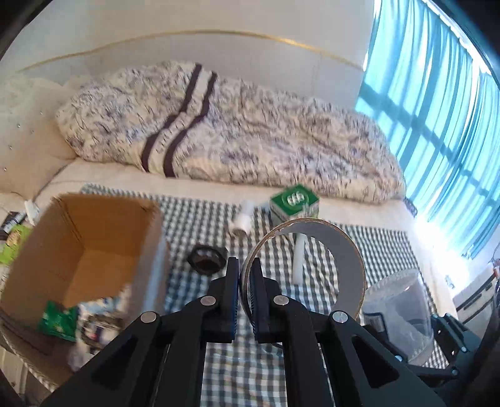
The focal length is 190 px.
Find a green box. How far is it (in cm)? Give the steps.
Position in the image: (297, 201)
Endpoints: (270, 208), (318, 198)
Span in the image = √((318 − 270)² + (208 − 198)²) = 49 px
Real span ≈ 11.1 cm
Distance = focal length × real span / span in the image = 190 × 11.1 / 49 = 43.0 cm
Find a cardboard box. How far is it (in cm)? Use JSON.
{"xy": [91, 245], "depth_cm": 30.8}
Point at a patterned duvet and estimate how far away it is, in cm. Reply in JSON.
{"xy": [167, 119], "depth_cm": 64.9}
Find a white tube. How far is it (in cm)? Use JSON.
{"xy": [297, 276], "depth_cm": 36.0}
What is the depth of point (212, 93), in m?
0.764
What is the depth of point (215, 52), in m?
0.870
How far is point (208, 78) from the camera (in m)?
0.746
